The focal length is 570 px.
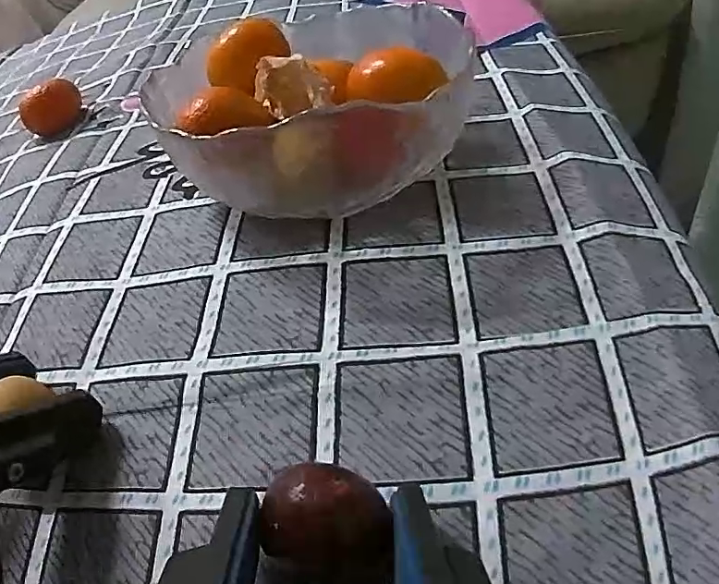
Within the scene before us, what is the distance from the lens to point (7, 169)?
0.919ft

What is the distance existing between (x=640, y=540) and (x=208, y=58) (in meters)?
0.228

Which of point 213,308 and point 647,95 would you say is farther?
point 647,95

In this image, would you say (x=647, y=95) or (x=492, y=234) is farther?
(x=647, y=95)

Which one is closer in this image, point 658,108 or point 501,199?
point 501,199

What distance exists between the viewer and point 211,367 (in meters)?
0.160

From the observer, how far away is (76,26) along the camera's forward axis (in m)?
0.484

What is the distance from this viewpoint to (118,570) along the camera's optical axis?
0.389ft

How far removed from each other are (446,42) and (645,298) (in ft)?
0.390

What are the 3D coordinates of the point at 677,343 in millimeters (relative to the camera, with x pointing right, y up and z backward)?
(91, -12, -144)

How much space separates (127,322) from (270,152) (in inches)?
2.92

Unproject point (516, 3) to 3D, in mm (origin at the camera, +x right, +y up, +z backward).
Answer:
(109, 202, -348)

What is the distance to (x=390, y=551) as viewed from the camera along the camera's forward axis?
109 millimetres

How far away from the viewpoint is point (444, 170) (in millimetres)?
216

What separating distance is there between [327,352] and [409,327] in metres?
0.025

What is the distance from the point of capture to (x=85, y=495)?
0.134 meters

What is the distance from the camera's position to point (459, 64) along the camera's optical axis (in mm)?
185
